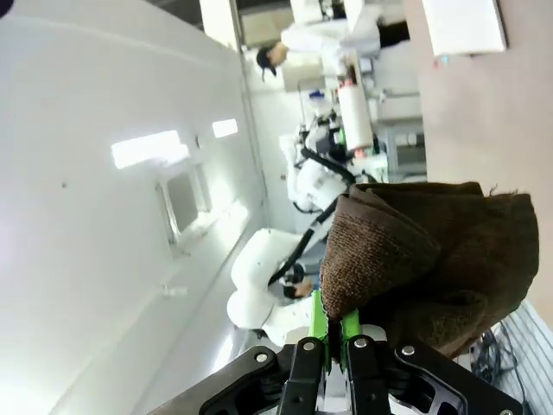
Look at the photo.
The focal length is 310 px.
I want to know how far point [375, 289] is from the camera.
0.12 m
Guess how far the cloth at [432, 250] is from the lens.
0.13 m
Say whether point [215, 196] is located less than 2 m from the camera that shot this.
No
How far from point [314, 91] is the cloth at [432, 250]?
5.78 m
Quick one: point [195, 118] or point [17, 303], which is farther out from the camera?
Point [195, 118]
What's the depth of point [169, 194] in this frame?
2.76 m
